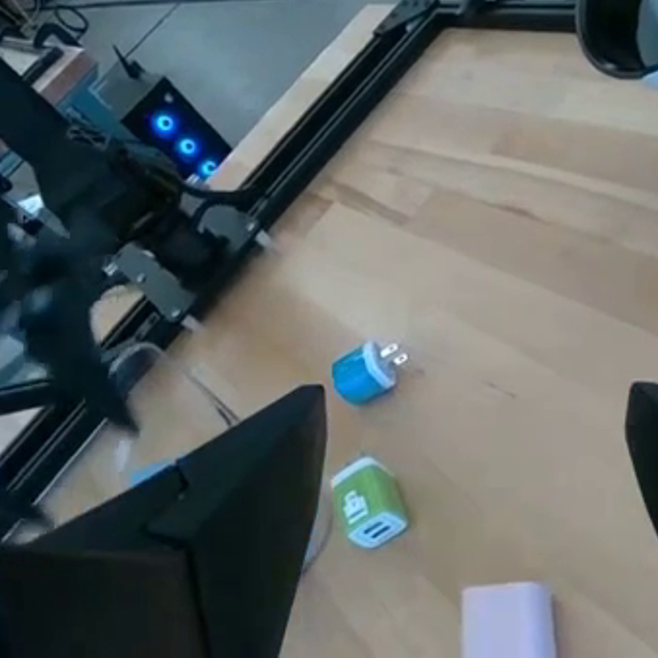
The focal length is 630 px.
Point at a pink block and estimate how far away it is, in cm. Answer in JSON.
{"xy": [507, 610], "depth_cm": 29.5}
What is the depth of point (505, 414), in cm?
38.4
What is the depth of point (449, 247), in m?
0.49
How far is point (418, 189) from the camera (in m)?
0.55
